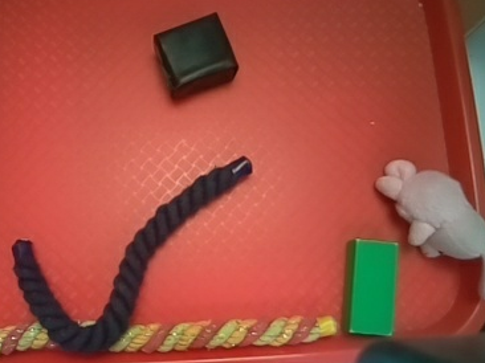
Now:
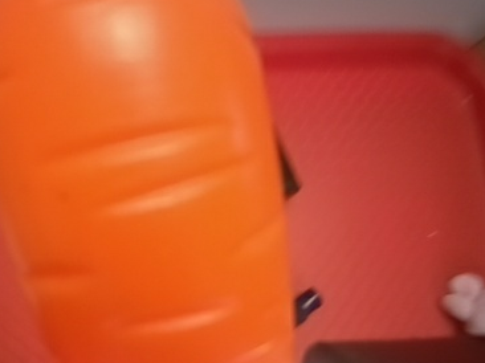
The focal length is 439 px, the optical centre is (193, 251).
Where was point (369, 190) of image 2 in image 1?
[313, 79]
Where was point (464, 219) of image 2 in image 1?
[407, 113]
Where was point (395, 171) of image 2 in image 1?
[341, 64]
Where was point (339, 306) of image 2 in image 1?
[276, 181]
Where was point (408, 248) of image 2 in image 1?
[348, 134]
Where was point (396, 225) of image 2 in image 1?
[338, 113]
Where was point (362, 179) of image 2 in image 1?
[307, 69]
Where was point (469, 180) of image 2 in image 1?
[416, 78]
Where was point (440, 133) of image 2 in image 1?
[389, 33]
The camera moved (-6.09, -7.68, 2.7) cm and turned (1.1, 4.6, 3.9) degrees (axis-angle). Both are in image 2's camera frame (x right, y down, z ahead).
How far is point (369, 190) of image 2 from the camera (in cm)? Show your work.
Match in image 1: (313, 79)
Lens distortion: small
With the camera's turn undone = (313, 79) rotated by (-1.1, -4.6, -3.9) degrees = (264, 85)
Parallax in x = 264 - 369 = -105 px
Pixels from centre = 264 - 193 = 71 px
Depth = (focal length * move right - pixels from centre * move ahead) / parallax = (439 * (-6.09) - 71 * 2.7) / (-105) = (-2673.51 - 191.7) / (-105) = -2865.21 / (-105) = 27.3 cm
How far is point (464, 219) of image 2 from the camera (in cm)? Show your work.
Match in image 1: (407, 113)
Lens distortion: too large to triangulate
Depth by eye ~ 27.8 cm
